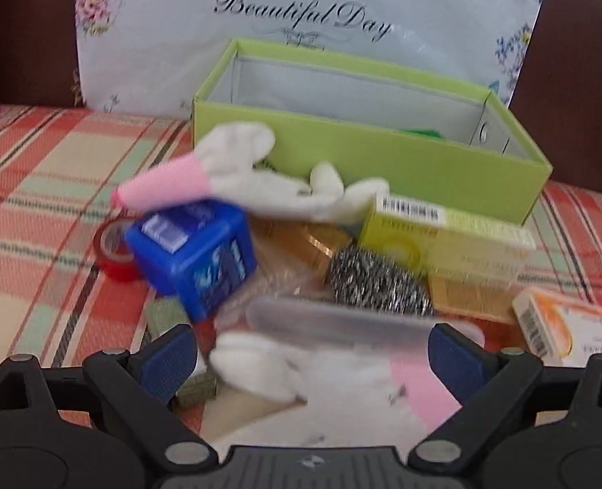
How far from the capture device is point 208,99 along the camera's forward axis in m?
0.298

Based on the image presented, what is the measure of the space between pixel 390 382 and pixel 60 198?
0.931 feet

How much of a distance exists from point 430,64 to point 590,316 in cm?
28.4

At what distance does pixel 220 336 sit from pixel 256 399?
0.132ft

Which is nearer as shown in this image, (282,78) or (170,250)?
(170,250)

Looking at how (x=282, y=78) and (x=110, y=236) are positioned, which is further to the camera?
(x=282, y=78)

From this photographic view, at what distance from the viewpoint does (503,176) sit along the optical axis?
29.3 centimetres

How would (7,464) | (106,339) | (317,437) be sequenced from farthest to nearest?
(106,339)
(317,437)
(7,464)

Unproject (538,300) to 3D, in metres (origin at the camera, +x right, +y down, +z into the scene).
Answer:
(0.156, 0.039, 0.248)

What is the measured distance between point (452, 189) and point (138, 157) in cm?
27.2

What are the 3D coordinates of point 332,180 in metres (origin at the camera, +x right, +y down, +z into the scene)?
(0.020, -0.041, 0.273)

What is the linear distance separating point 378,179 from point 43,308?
0.235 metres

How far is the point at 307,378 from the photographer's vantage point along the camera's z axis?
0.235 metres

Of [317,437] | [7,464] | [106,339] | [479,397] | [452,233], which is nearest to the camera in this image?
[7,464]

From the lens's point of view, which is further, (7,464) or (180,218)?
(180,218)

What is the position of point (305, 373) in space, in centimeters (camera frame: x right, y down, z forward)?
(0.2, 7.4, 23.7)

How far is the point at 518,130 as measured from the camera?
33.9 centimetres

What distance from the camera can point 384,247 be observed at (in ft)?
0.884

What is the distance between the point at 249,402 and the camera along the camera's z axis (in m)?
0.220

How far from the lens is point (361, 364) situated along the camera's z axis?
245 mm

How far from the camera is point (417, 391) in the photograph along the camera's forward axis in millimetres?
234

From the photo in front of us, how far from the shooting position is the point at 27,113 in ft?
1.336

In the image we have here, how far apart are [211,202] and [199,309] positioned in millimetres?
62
